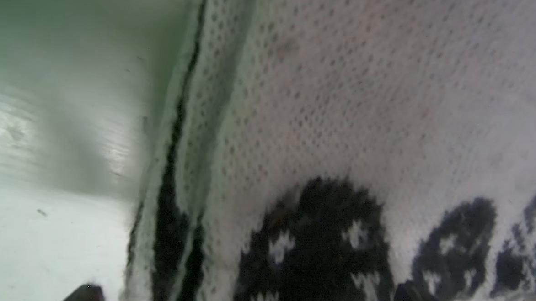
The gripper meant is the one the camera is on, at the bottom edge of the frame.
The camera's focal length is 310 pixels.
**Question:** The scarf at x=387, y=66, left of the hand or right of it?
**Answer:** right

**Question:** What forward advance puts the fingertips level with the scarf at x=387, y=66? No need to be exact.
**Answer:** 1 inch

